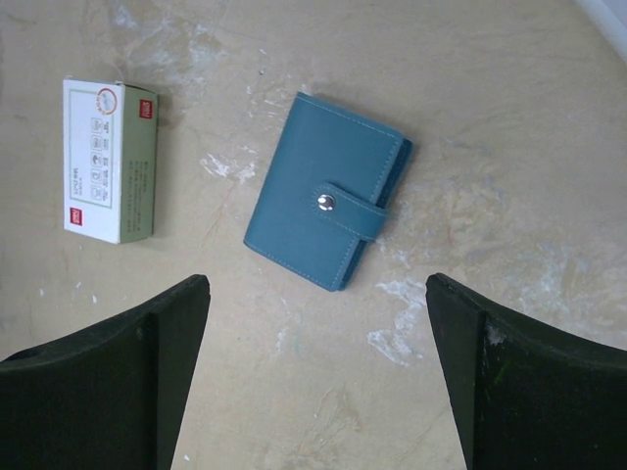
which way to nudge the arm for the blue card holder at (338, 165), left or right
Answer in a sentence.
Answer:
To center on the blue card holder, the arm must translate right.
How far must I push the gripper forward so the fingertips line up with the blue card holder? Answer in a sentence.
Answer:
The forward offset of the blue card holder from the gripper's fingertips along the approach axis is 0.093 meters.
